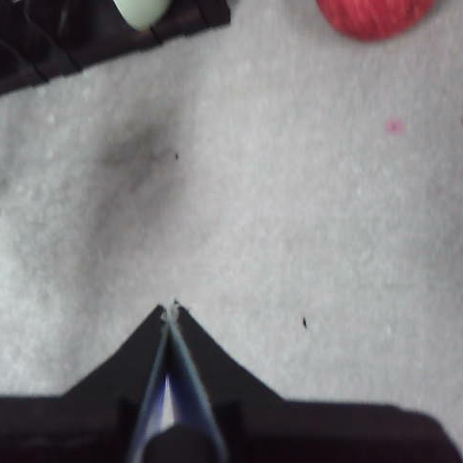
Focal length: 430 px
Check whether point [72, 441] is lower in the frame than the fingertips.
Yes.
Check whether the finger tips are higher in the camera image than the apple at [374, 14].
No.
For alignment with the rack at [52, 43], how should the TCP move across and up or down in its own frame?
Left 11.9 cm, then up 8.7 cm.
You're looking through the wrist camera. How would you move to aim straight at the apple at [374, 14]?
Right 11.7 cm, then up 9.7 cm.
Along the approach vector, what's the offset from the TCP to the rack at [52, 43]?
36.0 cm.
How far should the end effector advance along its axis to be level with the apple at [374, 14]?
18.1 cm.
